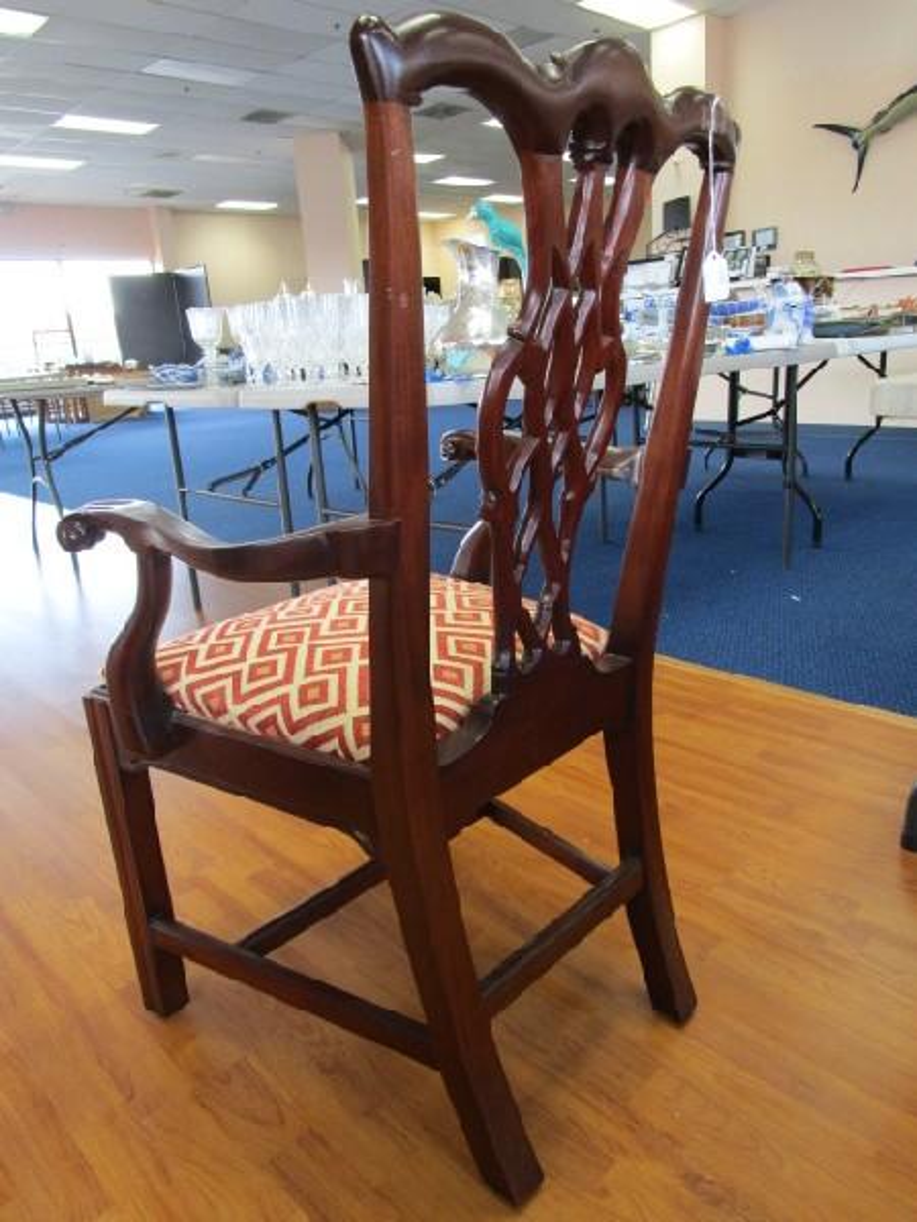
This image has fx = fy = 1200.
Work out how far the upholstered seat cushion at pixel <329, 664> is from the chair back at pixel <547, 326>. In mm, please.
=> about 408 mm
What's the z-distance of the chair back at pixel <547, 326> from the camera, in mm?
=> about 1093 mm
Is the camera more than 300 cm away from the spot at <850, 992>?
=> no
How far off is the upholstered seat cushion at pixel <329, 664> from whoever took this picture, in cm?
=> about 123.7 cm
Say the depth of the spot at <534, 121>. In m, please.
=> about 1.023 m
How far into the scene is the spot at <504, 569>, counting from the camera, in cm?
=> about 115.2 cm
